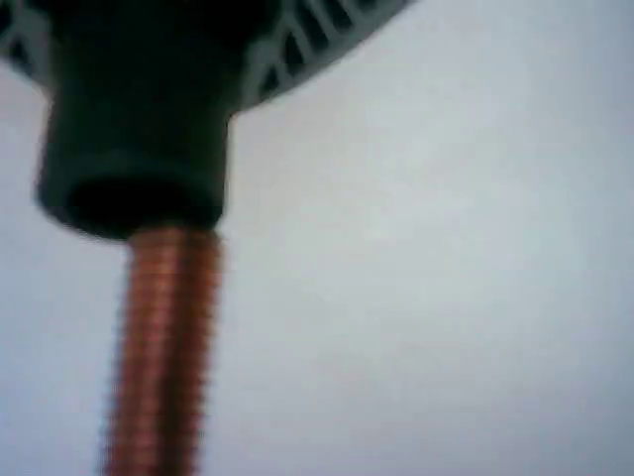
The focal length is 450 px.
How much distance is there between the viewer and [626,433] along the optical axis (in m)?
0.201

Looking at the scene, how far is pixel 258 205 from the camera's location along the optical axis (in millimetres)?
252

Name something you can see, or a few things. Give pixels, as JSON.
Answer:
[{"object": "sleeve", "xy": [134, 140]}]
